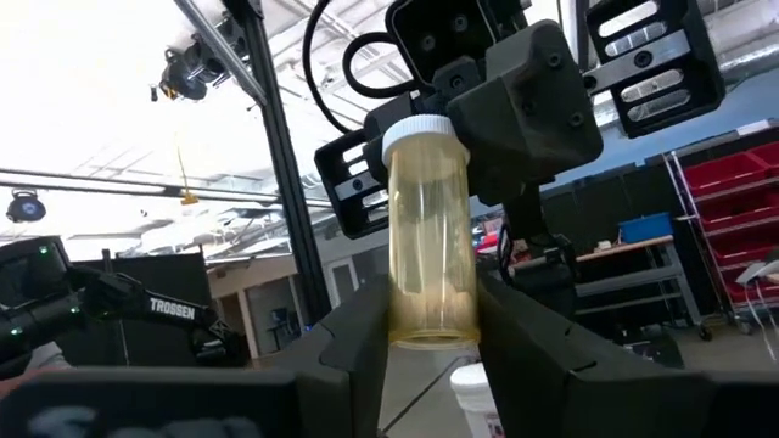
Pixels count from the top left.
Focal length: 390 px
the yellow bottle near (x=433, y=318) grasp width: 2.2 centimetres
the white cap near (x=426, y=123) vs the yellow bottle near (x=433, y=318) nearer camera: The yellow bottle
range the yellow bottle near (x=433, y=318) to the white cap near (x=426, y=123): 5.8 centimetres
